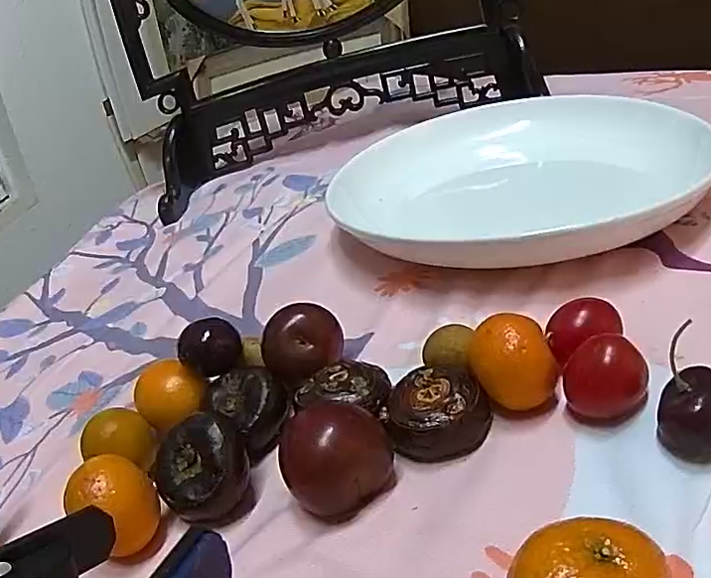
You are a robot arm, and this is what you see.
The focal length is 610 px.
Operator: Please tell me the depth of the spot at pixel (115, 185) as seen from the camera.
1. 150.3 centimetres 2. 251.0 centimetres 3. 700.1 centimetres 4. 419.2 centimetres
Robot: 1.
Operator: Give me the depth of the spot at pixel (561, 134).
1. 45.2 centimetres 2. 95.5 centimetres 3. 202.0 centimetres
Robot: 1.
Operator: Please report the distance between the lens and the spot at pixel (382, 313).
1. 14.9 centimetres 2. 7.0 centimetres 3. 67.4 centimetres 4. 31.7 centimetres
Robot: 4.
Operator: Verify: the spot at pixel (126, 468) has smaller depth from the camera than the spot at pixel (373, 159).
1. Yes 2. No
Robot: 1.
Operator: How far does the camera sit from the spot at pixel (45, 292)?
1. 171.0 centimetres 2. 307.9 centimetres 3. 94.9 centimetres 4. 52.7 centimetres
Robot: 4.
